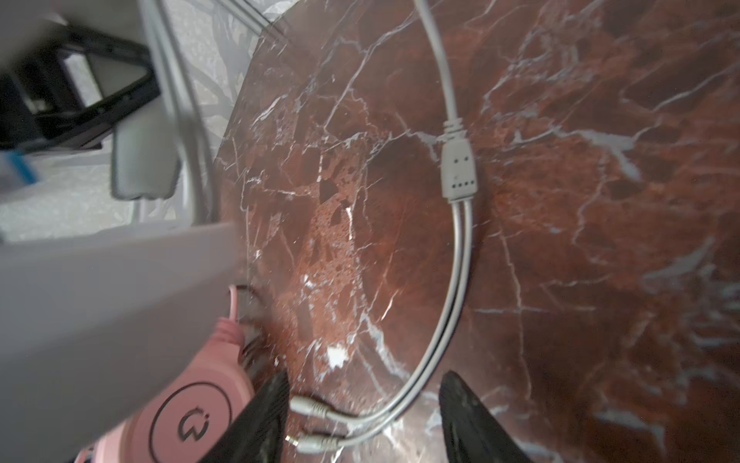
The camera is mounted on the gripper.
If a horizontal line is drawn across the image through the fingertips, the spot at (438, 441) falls below it.
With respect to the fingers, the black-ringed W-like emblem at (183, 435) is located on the left.
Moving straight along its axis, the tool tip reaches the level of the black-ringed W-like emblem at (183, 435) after 1.7 inches.
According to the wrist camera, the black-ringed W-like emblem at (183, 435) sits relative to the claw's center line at 4.5 inches down.
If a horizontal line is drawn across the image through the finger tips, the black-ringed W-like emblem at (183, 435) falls below it.
